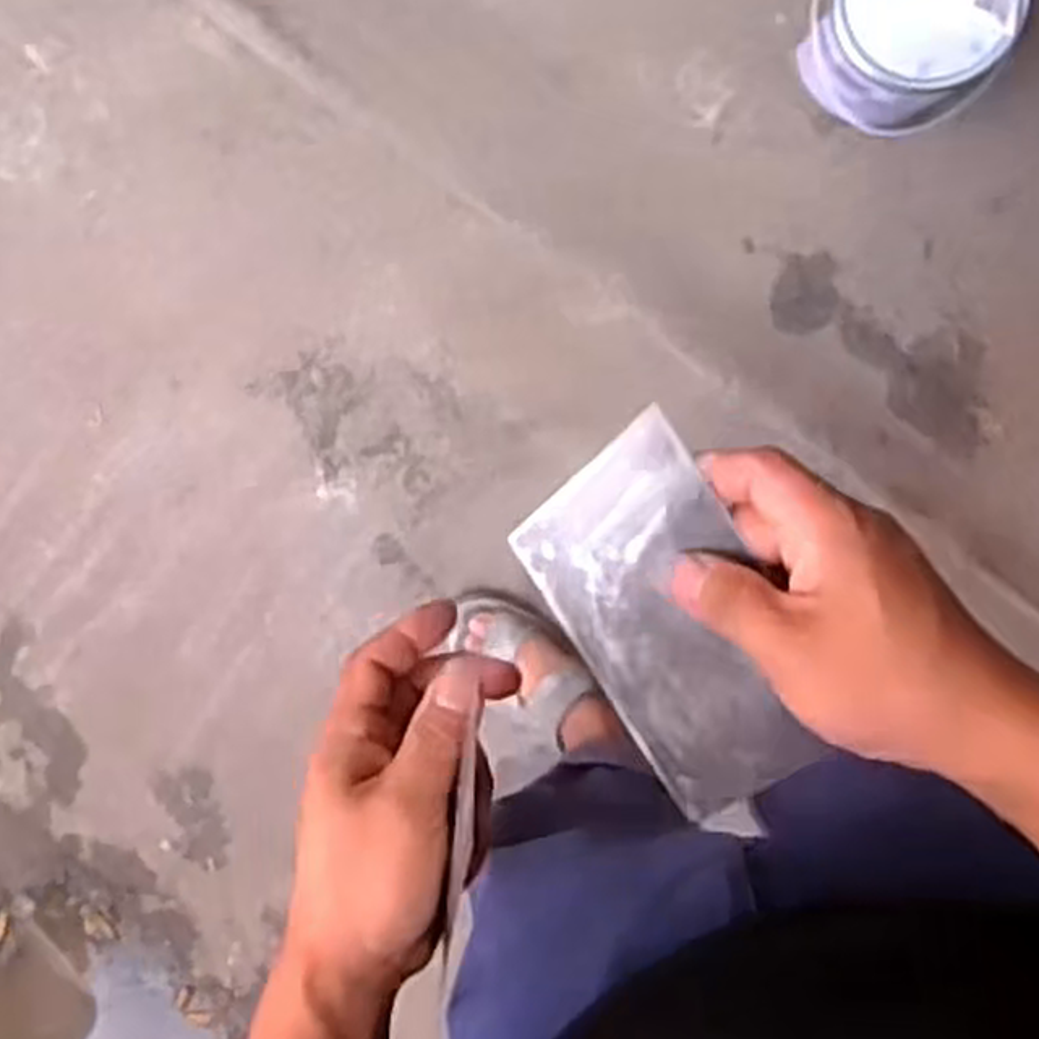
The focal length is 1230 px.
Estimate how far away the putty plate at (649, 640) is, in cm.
45.6
